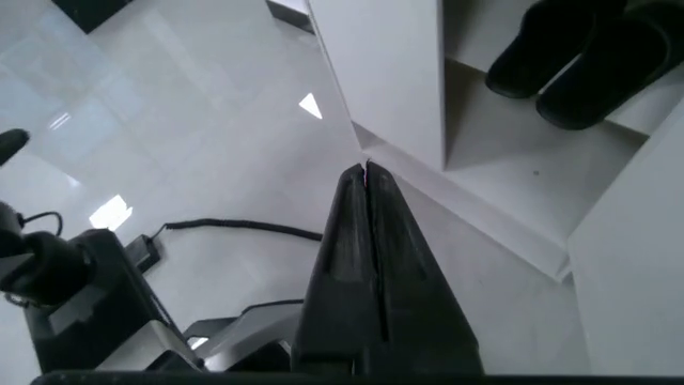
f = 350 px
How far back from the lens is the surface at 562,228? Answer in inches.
Roughly 23.0 inches.
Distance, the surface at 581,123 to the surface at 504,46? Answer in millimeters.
Looks like 161 millimeters.
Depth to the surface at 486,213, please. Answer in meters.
Around 0.734 meters.
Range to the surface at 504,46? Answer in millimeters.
About 491 millimeters.
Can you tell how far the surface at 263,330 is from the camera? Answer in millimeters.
Roughly 546 millimeters.
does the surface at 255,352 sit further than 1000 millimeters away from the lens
no
